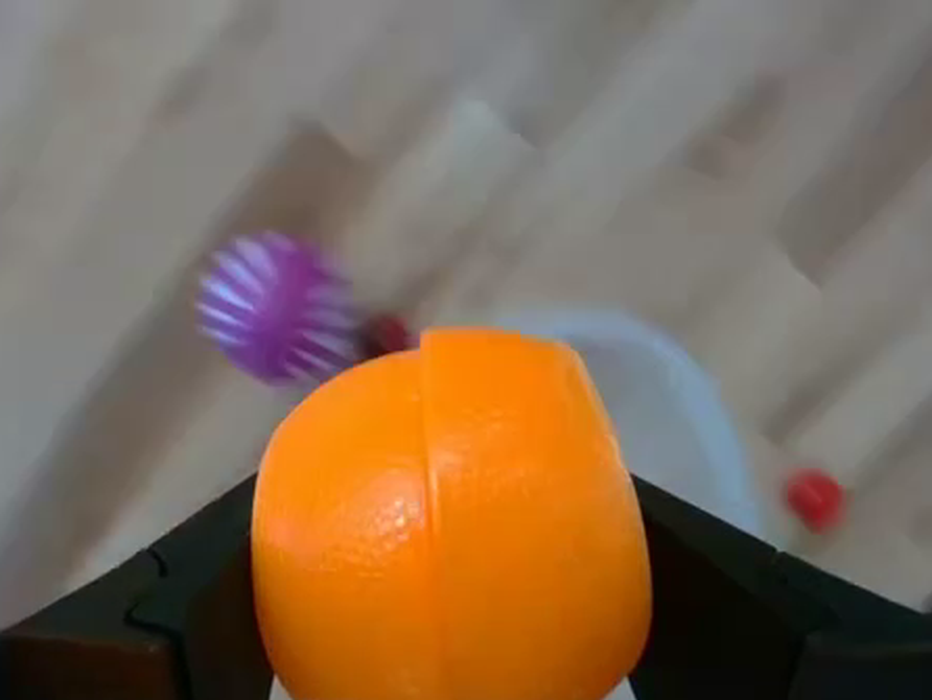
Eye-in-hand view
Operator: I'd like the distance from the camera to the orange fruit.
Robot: 6.9cm
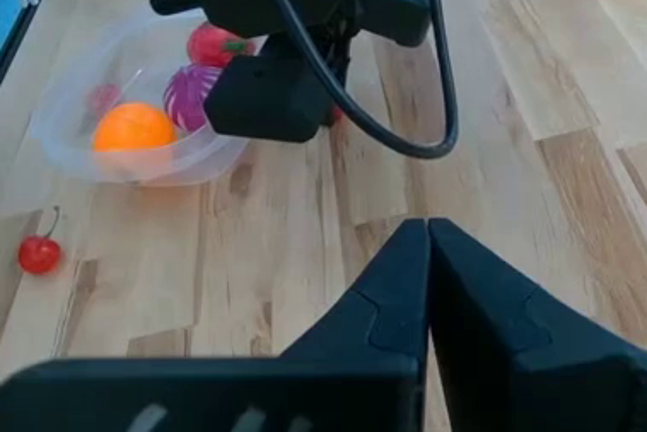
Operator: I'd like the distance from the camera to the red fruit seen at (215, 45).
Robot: 41.7cm
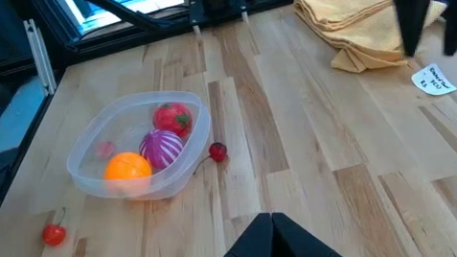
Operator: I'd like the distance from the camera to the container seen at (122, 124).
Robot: 46.7cm
